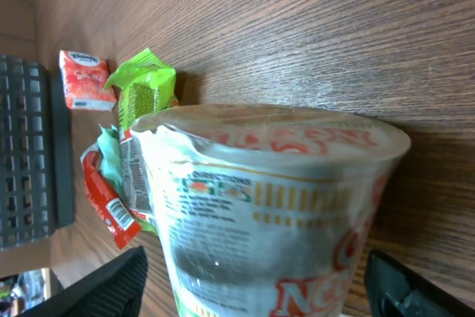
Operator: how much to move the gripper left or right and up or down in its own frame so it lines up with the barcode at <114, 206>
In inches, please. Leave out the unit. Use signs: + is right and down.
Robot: [-5.5, 3.5]
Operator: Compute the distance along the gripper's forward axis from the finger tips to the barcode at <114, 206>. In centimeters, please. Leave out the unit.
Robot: 16.3
